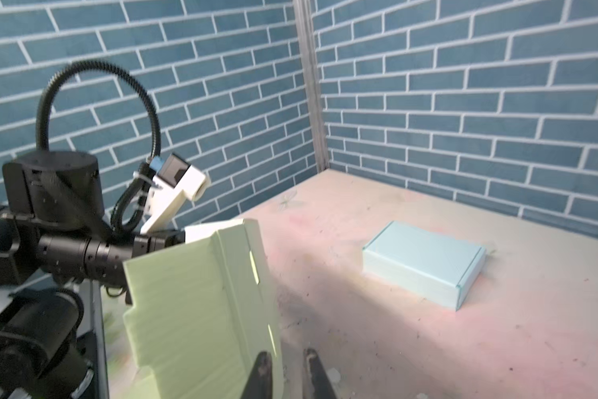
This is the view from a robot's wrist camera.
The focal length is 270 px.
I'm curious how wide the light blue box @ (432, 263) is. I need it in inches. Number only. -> 4.2
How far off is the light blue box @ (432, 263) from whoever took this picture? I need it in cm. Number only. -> 40.6
